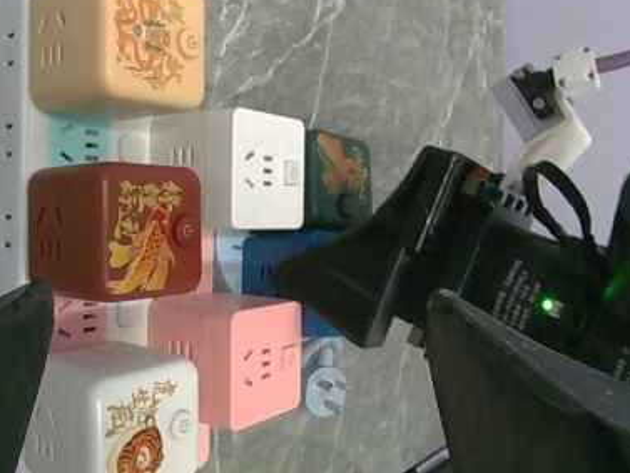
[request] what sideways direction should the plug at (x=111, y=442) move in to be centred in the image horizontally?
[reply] right
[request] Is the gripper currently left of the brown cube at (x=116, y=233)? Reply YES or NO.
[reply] NO
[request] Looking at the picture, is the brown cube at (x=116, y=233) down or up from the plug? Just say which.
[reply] up
